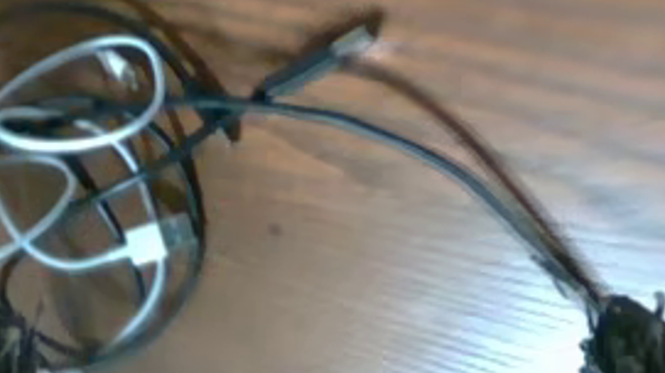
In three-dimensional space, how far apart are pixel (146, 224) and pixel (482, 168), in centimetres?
14.9 centimetres.
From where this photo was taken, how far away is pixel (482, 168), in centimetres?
26.0 centimetres.
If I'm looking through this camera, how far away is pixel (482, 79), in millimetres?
254 millimetres.
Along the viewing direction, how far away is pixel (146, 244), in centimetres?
33.6 centimetres.
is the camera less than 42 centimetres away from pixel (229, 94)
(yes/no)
Yes.
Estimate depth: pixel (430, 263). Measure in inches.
10.9 inches.
